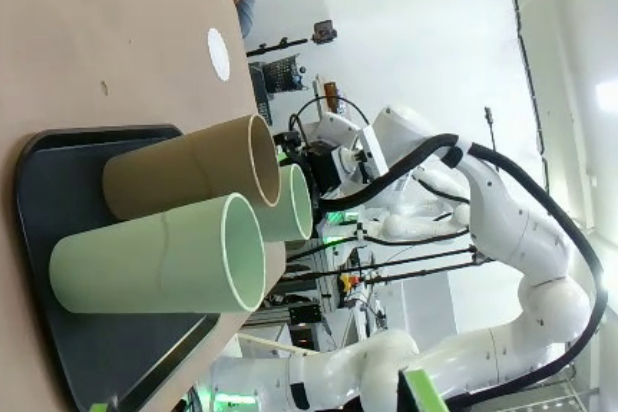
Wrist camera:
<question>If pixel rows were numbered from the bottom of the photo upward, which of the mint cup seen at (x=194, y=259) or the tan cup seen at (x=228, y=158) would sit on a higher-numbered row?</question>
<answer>The tan cup.</answer>
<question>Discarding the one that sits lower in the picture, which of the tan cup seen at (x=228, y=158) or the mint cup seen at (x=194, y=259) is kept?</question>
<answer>The tan cup.</answer>
